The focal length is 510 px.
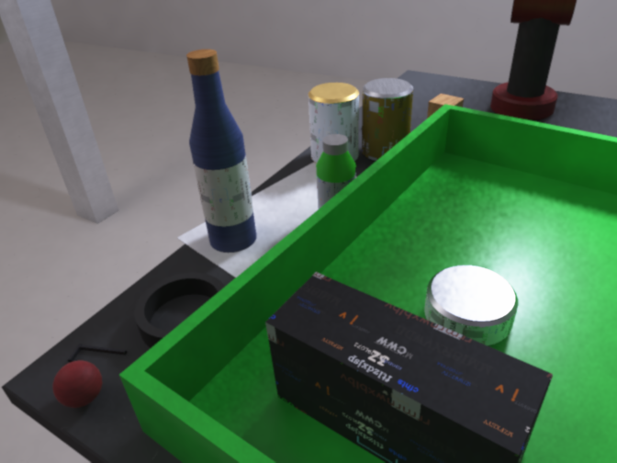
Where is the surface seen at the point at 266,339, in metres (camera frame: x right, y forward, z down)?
(-0.042, 0.499, 0.107)

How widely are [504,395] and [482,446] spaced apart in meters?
0.036

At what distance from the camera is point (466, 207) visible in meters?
0.668

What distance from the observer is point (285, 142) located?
8.346 feet

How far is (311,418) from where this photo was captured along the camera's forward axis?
1.396 ft

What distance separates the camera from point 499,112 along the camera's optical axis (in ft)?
2.921

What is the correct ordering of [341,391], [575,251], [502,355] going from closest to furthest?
[502,355] → [341,391] → [575,251]

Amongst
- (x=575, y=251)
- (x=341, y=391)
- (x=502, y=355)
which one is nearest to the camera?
(x=502, y=355)

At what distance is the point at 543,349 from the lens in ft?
1.550

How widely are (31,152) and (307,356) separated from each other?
2687 mm

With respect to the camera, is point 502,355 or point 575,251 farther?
point 575,251

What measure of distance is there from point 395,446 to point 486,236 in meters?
0.325

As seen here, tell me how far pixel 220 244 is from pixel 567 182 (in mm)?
482

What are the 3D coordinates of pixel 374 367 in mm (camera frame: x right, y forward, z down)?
(45, 347, 94)

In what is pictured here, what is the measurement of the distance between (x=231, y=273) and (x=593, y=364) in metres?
0.375

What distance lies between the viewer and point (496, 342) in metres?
0.474

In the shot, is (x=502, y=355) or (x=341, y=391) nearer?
(x=502, y=355)

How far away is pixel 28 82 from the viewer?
174.5 centimetres

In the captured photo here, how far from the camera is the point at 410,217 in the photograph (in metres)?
0.655

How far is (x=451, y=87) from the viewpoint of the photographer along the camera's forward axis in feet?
3.339

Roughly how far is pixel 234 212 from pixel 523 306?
32.8 centimetres

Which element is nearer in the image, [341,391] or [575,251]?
[341,391]

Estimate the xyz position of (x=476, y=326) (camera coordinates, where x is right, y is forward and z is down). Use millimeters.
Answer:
(151, 458, 86)
